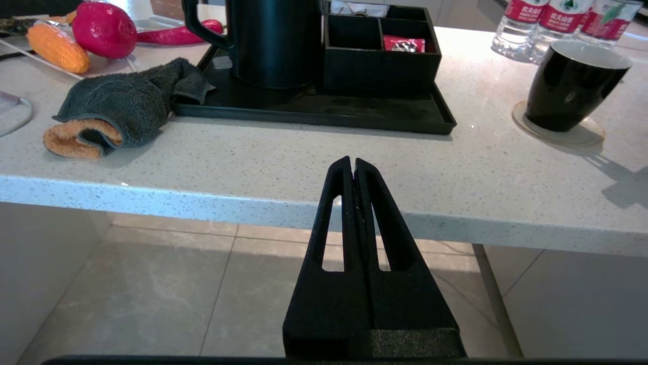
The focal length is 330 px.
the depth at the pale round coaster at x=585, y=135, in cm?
45.0 cm
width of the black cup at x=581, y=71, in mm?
84 mm
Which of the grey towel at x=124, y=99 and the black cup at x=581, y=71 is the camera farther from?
the black cup
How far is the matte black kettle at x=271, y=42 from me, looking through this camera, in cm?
42.5 cm
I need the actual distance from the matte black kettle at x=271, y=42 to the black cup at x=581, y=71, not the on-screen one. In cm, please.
37.9 cm
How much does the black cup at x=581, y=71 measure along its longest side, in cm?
12.3 cm
